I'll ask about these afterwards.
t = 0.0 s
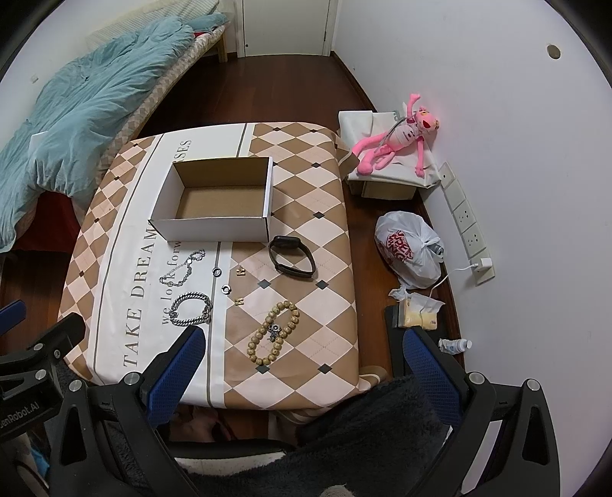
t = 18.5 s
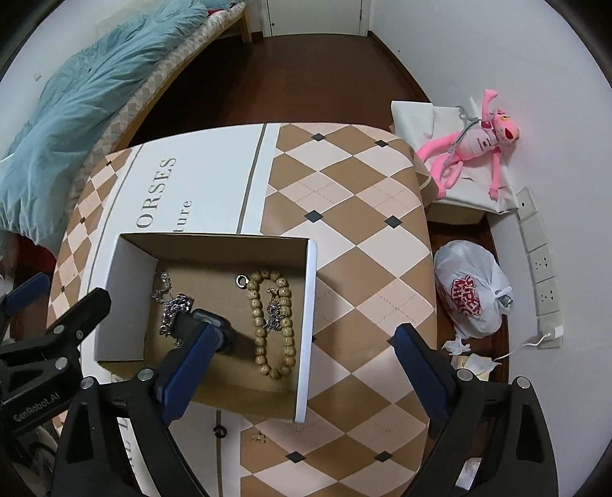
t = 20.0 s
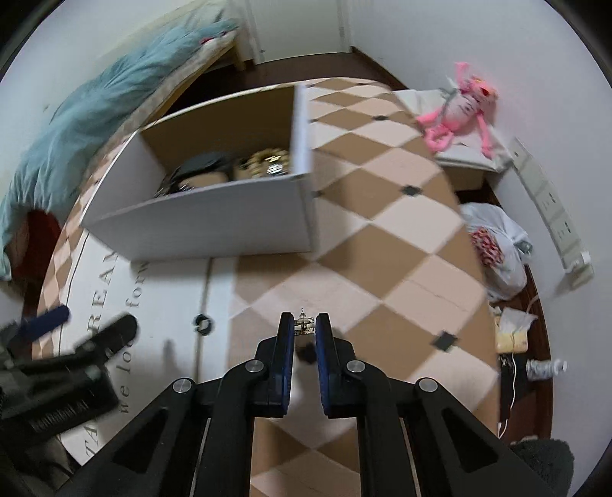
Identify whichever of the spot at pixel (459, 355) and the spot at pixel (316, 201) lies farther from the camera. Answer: spot at pixel (316, 201)
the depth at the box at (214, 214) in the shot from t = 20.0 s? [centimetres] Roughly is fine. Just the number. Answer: 12
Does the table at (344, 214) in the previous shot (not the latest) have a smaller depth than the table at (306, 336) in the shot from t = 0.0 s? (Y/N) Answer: Y
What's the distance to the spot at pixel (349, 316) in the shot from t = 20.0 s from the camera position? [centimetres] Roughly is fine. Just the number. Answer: 14
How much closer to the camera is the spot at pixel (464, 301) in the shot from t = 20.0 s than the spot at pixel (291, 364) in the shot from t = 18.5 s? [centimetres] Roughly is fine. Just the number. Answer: 6
